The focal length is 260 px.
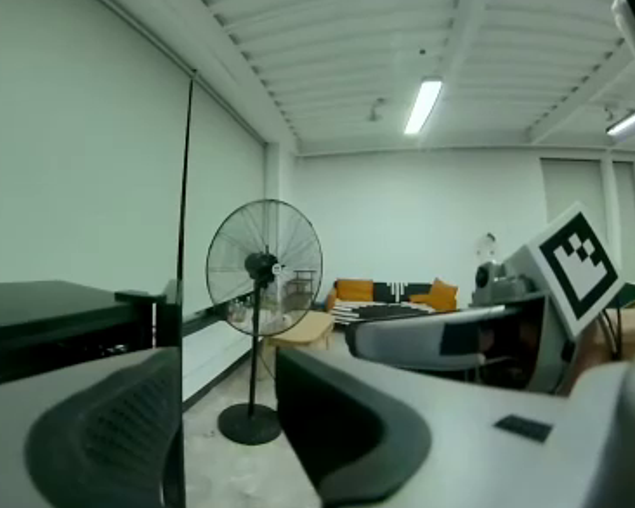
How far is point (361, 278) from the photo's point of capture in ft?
13.242

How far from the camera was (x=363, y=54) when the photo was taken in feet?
6.770

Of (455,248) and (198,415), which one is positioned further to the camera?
(455,248)

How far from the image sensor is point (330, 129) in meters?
3.647

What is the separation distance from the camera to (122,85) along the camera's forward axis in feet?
3.203

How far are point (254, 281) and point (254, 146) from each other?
2063 millimetres

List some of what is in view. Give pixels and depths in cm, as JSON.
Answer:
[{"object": "fridge", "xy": [16, 318], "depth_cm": 17.9}]

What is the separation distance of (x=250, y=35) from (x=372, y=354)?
2.442 meters

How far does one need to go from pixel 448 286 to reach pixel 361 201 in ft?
5.470

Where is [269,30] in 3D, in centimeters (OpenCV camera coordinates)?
(-25.3, -178.7, 165.6)

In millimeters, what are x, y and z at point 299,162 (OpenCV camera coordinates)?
(-249, -1498, 4168)

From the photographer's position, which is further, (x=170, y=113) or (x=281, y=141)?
(x=281, y=141)

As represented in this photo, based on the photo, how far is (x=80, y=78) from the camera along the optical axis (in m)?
0.715

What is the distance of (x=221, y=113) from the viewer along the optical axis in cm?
209.8

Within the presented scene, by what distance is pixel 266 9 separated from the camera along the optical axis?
1443 mm

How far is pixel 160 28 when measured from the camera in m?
1.114

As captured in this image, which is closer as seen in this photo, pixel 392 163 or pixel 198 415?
pixel 198 415

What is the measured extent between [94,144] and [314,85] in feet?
7.776
